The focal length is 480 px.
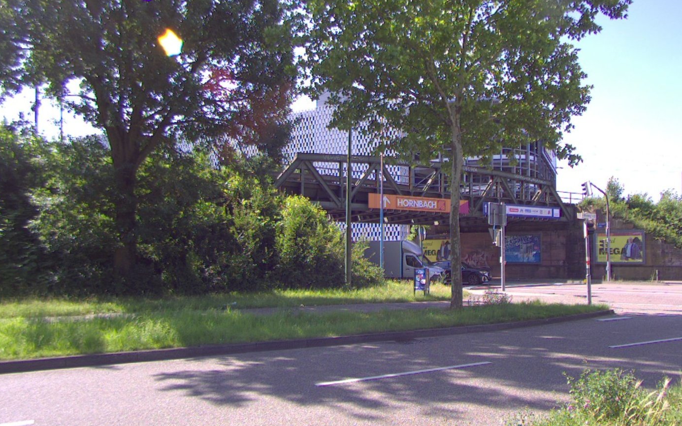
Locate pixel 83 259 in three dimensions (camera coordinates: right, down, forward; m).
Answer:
(-10.05, 1.79, 19.39)

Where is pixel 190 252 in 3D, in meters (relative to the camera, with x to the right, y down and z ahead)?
(-6.09, 1.58, 19.88)

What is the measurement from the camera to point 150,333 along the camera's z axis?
8510 millimetres

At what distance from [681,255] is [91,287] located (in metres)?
42.6

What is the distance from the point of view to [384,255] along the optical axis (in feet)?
102

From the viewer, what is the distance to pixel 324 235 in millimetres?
26564

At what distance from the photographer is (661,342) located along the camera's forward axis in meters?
8.67

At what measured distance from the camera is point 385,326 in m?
10.3

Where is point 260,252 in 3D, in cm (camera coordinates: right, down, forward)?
(-370, 176, 2240)

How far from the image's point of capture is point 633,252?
40.2m

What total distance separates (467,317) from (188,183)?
39.3 feet

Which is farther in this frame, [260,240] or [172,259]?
[260,240]

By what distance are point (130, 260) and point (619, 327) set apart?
1738 cm

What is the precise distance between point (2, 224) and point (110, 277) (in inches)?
173

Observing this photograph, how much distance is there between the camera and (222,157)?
16.1 metres

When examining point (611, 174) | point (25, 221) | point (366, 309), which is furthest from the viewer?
point (611, 174)

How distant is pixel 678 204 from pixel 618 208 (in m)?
5.12

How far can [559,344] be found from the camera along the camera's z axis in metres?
8.60

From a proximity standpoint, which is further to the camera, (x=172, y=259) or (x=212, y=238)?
(x=212, y=238)

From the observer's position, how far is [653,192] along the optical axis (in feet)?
151

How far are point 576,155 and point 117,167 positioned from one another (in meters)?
16.7

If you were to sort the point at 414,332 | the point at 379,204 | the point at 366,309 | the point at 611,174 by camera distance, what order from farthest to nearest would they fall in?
the point at 611,174, the point at 379,204, the point at 366,309, the point at 414,332

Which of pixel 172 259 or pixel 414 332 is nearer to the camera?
pixel 414 332
